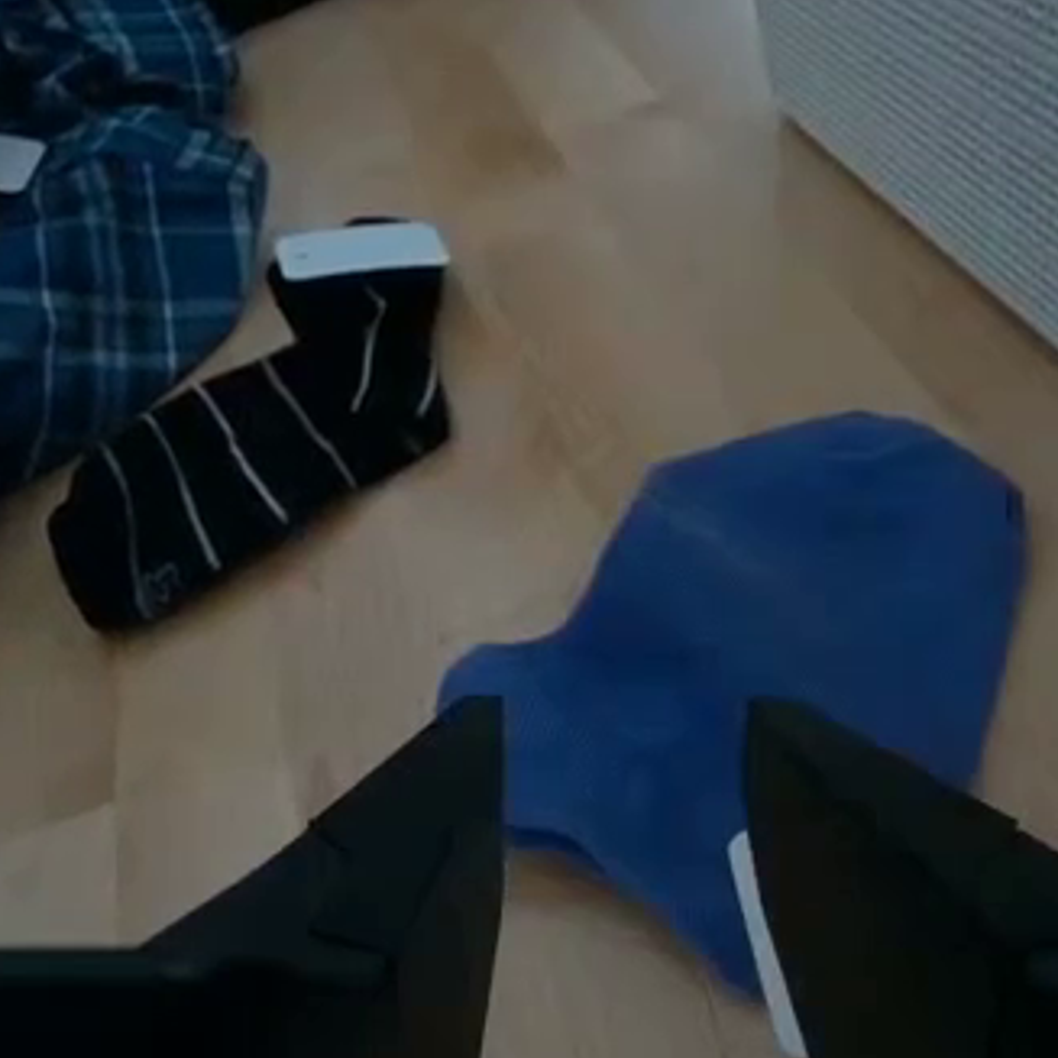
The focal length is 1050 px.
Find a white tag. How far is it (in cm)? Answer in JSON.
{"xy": [402, 244], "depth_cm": 32.6}
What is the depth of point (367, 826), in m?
0.07
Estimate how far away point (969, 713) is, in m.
0.20
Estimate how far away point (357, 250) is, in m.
0.33
